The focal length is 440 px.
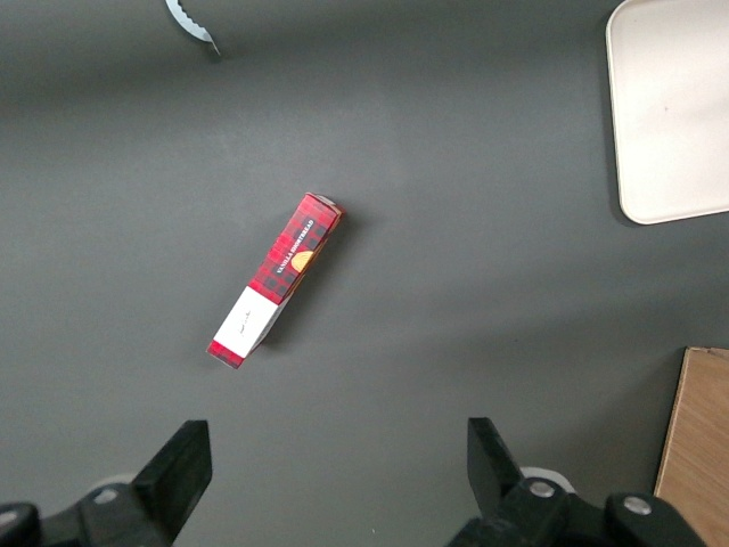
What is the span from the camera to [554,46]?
1.636ft

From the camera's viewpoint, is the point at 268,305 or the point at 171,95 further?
the point at 171,95

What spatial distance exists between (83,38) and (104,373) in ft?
1.332

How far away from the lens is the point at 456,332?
0.556 meters

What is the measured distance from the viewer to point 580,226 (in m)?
0.531

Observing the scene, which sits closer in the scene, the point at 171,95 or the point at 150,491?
the point at 150,491

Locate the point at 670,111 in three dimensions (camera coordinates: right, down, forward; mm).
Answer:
(351, -195, 509)

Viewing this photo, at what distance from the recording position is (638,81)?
0.503 metres

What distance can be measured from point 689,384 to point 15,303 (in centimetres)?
85.1

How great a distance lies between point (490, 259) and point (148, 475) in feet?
1.579

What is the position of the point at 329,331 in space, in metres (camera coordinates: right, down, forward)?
(-0.048, 0.065, 0.558)

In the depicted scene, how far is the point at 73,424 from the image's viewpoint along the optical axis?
586 millimetres

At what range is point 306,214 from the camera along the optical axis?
1.492 ft

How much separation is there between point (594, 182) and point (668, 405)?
0.304m

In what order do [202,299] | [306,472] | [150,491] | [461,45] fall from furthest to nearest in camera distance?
[306,472], [202,299], [461,45], [150,491]

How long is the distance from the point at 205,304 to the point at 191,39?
312mm

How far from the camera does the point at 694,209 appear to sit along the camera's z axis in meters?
0.526

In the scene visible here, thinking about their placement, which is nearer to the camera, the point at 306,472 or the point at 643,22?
the point at 643,22

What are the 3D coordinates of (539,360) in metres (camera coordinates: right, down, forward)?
(0.218, 0.103, 0.560)

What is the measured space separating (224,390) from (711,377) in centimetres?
59.3

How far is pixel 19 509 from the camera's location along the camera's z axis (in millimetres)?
93

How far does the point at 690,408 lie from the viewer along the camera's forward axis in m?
0.537

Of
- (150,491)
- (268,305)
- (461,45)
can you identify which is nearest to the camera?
(150,491)
